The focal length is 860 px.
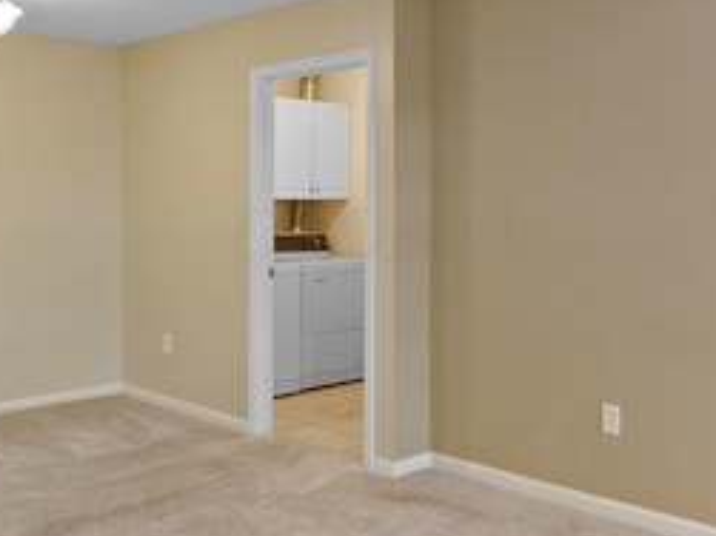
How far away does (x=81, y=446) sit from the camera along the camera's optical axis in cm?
475

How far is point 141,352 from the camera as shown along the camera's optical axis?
586cm

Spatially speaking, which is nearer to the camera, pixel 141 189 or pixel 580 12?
pixel 580 12

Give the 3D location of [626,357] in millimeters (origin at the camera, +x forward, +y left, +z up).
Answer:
(3493, -1117, -370)

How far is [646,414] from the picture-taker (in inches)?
135

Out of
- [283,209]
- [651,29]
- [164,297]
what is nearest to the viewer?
[651,29]

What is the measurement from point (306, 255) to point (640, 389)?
3462mm

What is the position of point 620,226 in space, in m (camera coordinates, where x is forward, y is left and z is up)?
(3.49, -1.10, 0.17)

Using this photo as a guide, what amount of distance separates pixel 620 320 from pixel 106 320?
372 cm

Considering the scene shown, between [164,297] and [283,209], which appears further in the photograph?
[283,209]

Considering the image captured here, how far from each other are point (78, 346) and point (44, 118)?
59.4 inches

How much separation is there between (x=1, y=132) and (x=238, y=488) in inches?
113

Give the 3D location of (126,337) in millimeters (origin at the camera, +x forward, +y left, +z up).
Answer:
(5992, 1561, -469)

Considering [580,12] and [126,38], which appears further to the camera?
[126,38]

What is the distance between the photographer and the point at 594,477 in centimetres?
363

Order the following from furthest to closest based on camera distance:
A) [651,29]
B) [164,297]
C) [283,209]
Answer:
[283,209] → [164,297] → [651,29]

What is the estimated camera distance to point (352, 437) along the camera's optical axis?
4.87m

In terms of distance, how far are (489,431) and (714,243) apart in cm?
143

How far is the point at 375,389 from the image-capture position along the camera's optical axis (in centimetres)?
421

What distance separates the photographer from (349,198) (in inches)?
267

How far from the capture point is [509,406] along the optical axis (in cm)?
396

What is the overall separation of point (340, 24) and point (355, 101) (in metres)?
2.61

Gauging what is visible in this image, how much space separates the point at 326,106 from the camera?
6526mm
